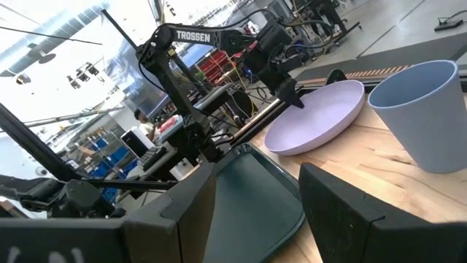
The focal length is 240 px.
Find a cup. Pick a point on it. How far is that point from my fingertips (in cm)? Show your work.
Where the fingertips would meet: pixel (259, 173), depth ≈ 10.9 cm
Cup: pixel (416, 101), depth ≈ 22.6 cm
Forward = object depth - fingertip depth = 22.6 - 10.9 = 11.7 cm
Right of the fingertips ≈ 16.3 cm
Down from the fingertips ≈ -4.9 cm
Straight-line distance = sqrt(forward^2 + right^2 + down^2) = sqrt(11.7^2 + 16.3^2 + (-4.9)^2) = 20.7 cm
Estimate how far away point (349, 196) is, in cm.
7.2
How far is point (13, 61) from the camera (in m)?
3.529
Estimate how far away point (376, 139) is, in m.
0.387
